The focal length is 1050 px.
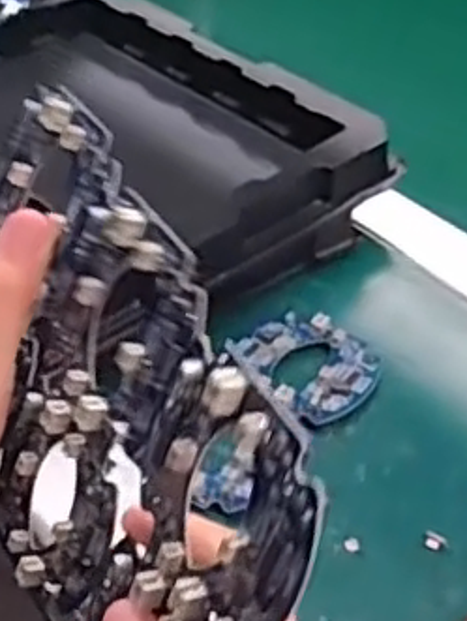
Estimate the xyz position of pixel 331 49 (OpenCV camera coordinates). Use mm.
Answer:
(97, -263, 1131)

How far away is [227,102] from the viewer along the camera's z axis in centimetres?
63.0

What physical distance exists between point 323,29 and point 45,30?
49.7cm

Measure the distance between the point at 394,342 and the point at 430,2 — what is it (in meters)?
0.667

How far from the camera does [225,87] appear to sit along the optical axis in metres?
0.626

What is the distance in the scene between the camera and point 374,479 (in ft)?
1.476

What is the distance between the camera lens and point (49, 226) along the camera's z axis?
32.7 cm

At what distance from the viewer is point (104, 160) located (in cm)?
32.2

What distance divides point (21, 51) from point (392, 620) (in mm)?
439

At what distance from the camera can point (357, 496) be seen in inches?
17.37

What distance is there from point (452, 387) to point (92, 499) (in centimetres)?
24.7

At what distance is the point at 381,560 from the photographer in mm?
417

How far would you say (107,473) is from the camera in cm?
29.7

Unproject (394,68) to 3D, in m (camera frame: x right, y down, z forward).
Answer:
(0.160, -0.242, 1.125)

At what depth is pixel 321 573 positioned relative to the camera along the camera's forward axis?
409 millimetres

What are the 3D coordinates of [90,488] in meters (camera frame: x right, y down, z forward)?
(-0.042, 0.052, 0.303)
